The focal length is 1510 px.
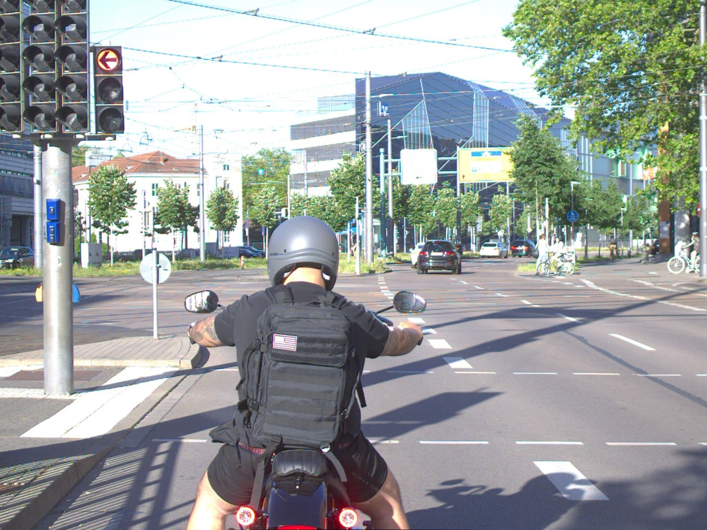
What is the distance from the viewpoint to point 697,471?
399 inches

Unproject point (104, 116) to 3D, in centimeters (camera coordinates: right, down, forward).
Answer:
(-227, -134, 1374)

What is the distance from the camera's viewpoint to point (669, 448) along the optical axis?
11.1m

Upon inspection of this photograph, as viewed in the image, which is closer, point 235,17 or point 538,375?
point 538,375

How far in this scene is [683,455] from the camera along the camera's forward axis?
10834mm

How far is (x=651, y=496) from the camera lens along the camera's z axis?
30.0 feet

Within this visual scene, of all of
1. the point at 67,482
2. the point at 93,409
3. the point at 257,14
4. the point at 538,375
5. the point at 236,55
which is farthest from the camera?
the point at 236,55

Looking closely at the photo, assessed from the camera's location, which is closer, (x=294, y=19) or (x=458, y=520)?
(x=458, y=520)

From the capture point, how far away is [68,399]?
1376 centimetres

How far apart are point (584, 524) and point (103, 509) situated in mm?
2661

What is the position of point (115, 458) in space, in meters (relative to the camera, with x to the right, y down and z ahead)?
(-1.63, 1.31, 10.32)

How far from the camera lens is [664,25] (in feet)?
202

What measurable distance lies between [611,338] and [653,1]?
41.4m

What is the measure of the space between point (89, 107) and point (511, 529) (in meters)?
7.18

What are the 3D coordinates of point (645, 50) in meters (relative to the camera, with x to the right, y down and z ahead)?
(11.84, -8.65, 61.38)

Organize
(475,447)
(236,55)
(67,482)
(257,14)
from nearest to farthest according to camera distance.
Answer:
1. (67,482)
2. (475,447)
3. (257,14)
4. (236,55)

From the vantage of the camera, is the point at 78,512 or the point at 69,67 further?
the point at 69,67

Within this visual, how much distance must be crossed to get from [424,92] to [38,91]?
30341mm

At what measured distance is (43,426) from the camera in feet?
38.9

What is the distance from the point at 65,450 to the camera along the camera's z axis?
34.1 ft

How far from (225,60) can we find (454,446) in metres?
22.4

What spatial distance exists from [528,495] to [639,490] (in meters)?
0.74

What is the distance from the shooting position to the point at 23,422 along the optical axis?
39.8ft
